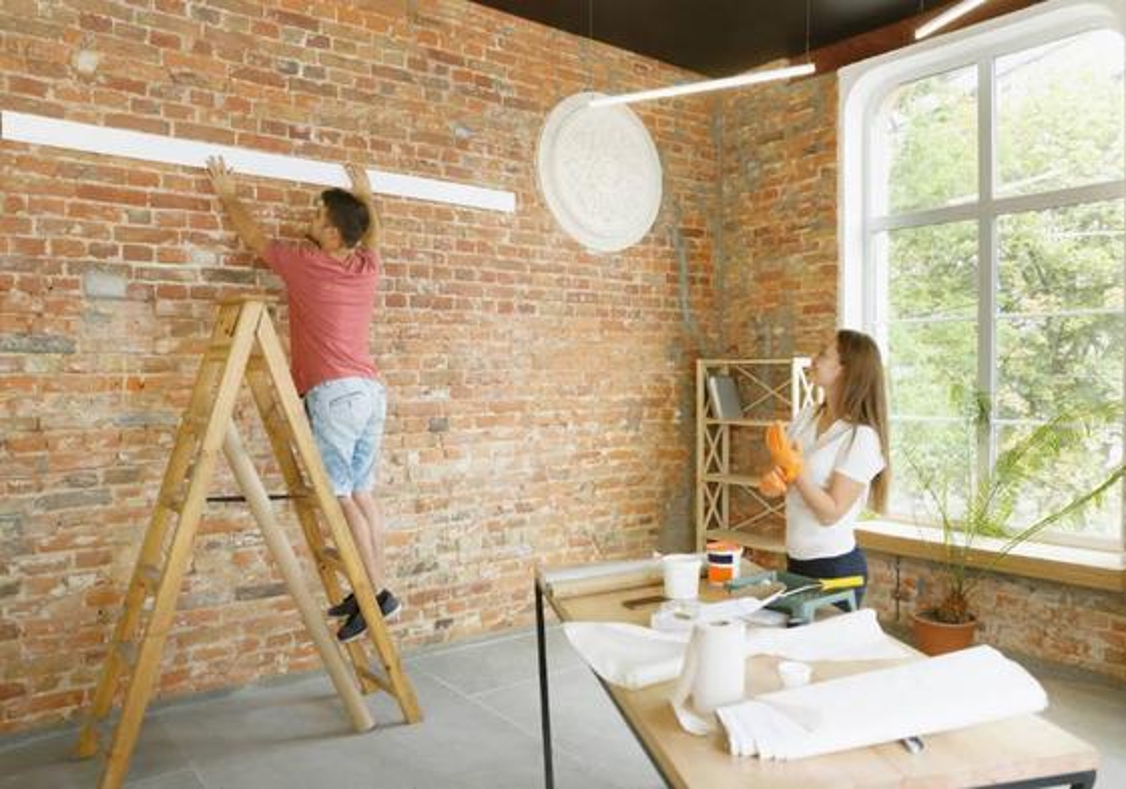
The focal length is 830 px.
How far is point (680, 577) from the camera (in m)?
2.312
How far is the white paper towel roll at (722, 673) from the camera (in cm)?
152.8
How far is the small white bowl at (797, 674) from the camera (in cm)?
161.9
